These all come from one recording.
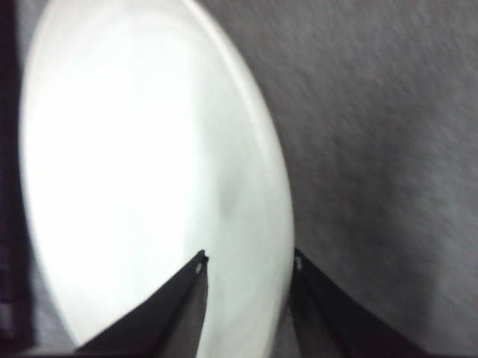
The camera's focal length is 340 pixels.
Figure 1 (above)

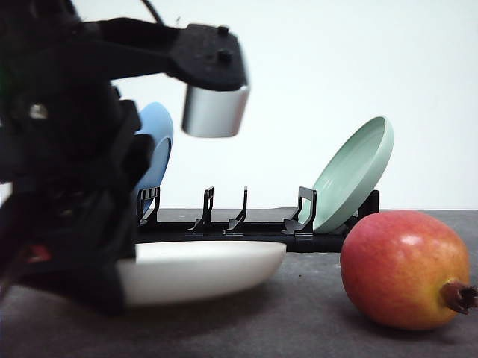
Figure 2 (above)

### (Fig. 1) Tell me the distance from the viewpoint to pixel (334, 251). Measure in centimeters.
14.0 centimeters

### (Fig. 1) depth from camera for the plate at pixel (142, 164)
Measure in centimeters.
18.6 centimeters

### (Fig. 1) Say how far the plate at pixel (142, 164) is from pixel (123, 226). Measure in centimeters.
4.6 centimeters

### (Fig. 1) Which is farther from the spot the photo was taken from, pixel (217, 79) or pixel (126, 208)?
Pixel (126, 208)

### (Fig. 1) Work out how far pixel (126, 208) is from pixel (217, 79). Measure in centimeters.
10.1 centimeters

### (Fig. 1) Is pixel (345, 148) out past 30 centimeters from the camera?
Nope

